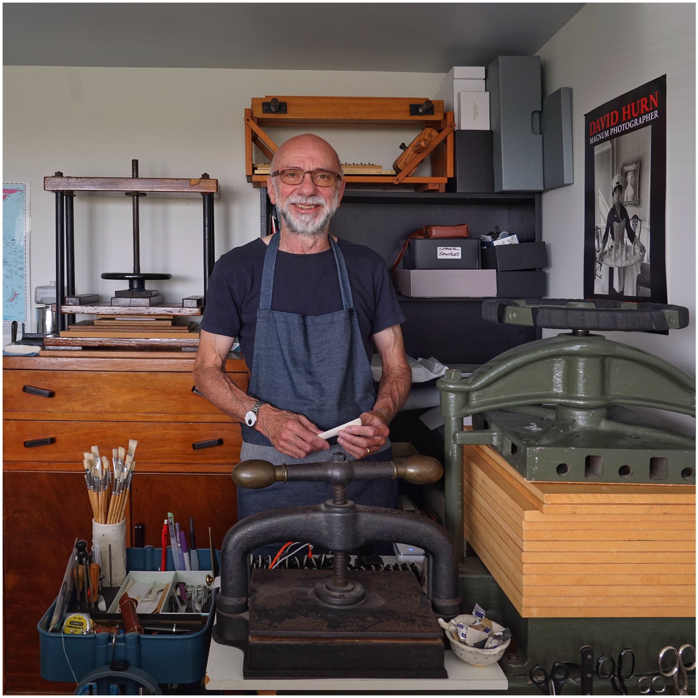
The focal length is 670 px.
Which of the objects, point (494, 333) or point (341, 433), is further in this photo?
point (494, 333)

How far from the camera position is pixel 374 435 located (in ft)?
5.35

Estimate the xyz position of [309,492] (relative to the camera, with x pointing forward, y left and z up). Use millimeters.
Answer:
(2049, 121, -438)

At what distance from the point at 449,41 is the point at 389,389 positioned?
70.7 inches

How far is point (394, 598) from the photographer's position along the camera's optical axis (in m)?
1.19

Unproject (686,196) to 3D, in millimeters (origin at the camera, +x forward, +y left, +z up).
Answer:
(1986, -996, 451)

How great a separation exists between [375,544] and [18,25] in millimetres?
2626

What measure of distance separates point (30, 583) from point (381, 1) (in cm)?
270

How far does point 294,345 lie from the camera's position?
6.75 ft

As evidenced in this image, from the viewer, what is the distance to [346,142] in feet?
11.5

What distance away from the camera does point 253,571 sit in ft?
4.21

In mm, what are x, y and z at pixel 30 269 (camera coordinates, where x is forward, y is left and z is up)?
(3508, 1659, 417)

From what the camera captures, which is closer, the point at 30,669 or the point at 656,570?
the point at 656,570

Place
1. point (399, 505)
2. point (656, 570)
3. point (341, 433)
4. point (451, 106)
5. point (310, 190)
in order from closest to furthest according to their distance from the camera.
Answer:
point (656, 570), point (341, 433), point (310, 190), point (399, 505), point (451, 106)

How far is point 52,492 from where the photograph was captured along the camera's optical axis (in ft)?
9.49

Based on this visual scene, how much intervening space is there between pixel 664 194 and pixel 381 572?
152 cm

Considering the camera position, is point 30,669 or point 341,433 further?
point 30,669

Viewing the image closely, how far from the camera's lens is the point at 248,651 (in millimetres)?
1082

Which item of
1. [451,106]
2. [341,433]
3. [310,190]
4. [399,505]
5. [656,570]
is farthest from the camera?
[451,106]

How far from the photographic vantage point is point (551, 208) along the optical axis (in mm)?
3107

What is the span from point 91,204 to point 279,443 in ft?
7.63

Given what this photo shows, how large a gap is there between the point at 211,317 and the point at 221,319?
3cm

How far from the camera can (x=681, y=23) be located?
199 centimetres
